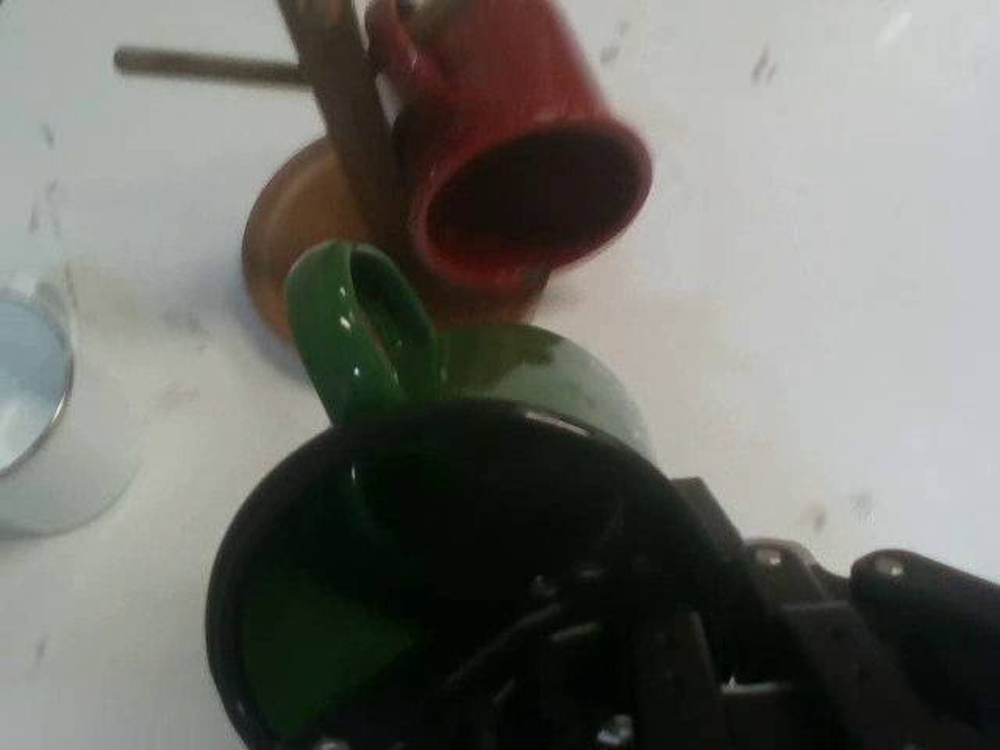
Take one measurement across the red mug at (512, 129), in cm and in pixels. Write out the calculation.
True size ≈ 7.9 cm
Opposite edges: (400, 154), (607, 109)
Size in pixels = √((607 − 400)² + (154 − 109)²) = 212 px
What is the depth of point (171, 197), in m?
0.496
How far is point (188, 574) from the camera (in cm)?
41.9
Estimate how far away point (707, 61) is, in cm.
50.5
